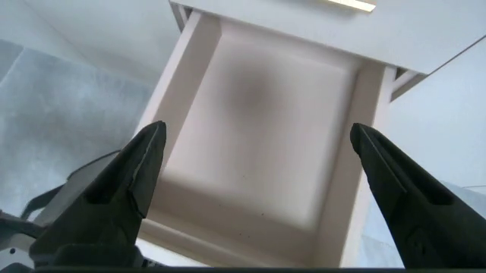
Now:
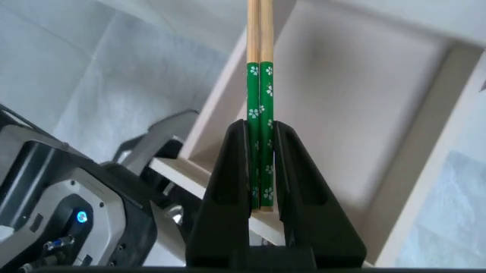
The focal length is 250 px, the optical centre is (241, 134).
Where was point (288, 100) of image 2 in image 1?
[224, 128]
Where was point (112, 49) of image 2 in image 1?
[18, 91]
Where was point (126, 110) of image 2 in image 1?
[39, 159]
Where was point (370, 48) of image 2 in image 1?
[294, 72]
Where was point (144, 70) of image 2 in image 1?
[62, 111]
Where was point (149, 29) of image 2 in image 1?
[66, 68]
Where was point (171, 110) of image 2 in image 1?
[98, 153]
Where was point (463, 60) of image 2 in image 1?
[371, 78]
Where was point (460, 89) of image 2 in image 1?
[374, 101]
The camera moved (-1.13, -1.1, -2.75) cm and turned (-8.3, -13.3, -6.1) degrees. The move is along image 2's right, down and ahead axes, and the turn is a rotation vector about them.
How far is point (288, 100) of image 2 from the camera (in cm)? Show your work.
Same point in image 1: (224, 128)
Lens distortion: small
Corrected for the turn = (224, 128) rotated by (8.3, 13.3, 6.1) degrees = (285, 92)
Parallax in y = 92 - 100 = -8 px, too small to triangulate
Depth ≈ 48.3 cm
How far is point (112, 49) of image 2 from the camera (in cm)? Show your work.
Same point in image 1: (18, 91)
Lens distortion: small
Corrected for the turn = (18, 91) rotated by (8.3, 13.3, 6.1) degrees = (106, 44)
Parallax in x = 106 - 112 = -6 px, too small to triangulate
Depth ≈ 106.3 cm
